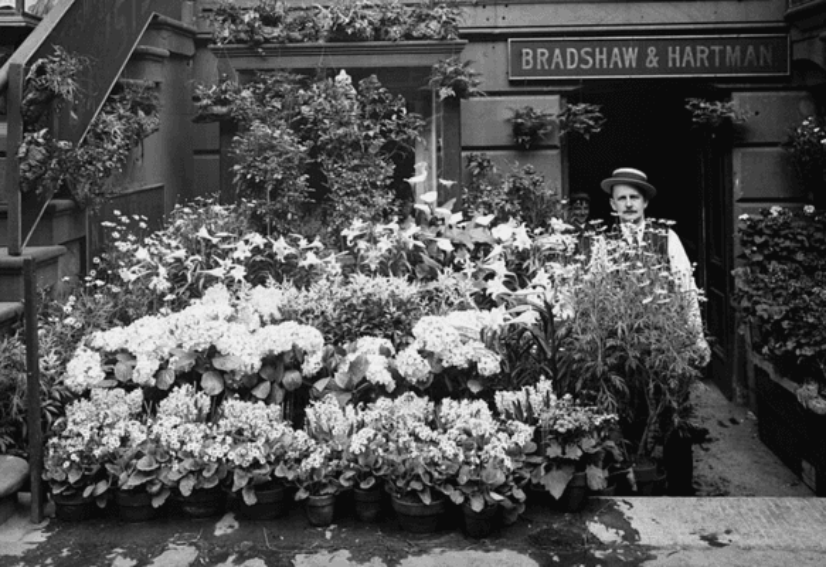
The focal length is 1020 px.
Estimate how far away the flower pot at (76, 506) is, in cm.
491.0
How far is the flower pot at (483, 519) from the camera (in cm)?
467.6
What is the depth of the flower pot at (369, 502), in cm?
485.5
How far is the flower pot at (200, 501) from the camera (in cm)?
492.6
